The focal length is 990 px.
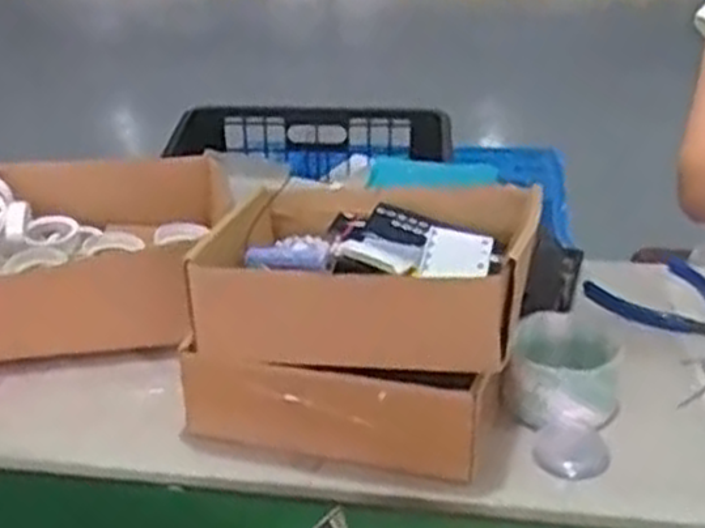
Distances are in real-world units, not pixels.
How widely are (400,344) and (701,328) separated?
0.31 meters

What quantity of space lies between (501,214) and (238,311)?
0.22 m

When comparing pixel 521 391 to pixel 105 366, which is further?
pixel 105 366

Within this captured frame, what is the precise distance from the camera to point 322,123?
59.21 inches

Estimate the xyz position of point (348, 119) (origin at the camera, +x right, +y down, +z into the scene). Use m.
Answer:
(-0.006, -0.217, 1.491)

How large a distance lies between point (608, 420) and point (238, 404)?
0.26 metres

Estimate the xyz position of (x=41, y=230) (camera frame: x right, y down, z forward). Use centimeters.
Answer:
(-28.8, -3.1, 91.1)

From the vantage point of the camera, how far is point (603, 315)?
832 millimetres

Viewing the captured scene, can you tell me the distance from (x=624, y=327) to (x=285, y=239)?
0.28 metres

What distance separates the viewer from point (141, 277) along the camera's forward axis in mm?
750

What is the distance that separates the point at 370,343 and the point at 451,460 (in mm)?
133

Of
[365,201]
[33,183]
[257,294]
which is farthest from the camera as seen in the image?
[33,183]

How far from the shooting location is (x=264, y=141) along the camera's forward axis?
1.51 metres

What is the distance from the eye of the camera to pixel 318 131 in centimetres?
150.4

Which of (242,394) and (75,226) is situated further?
(75,226)

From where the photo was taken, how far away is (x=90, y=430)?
0.73m

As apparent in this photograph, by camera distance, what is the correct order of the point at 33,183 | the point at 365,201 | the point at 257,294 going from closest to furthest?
the point at 257,294
the point at 365,201
the point at 33,183

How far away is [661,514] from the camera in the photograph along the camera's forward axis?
628 millimetres

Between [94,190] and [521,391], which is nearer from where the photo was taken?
[521,391]

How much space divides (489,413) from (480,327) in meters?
0.12

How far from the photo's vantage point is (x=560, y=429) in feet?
2.24

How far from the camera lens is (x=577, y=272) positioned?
2.892 feet

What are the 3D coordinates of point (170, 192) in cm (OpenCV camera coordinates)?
(-17.5, -6.8, 94.9)
